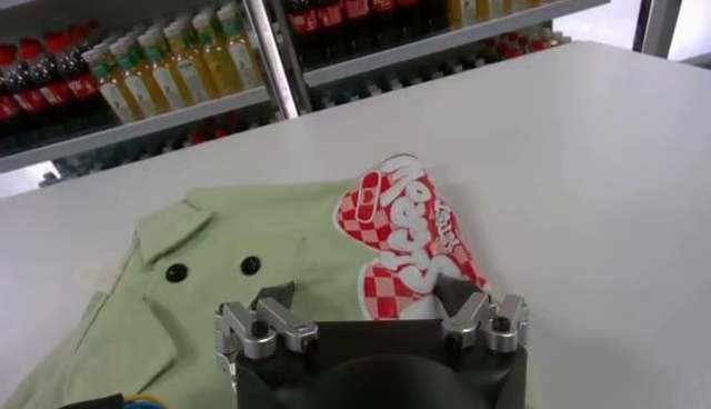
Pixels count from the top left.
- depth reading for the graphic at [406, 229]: 24.7 cm
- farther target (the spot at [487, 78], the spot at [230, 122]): The spot at [230, 122]
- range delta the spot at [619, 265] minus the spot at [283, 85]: -68.3 cm
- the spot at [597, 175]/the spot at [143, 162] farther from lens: The spot at [143, 162]
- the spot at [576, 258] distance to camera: 23.0 cm
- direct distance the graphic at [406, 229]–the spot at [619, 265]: 12.9 cm
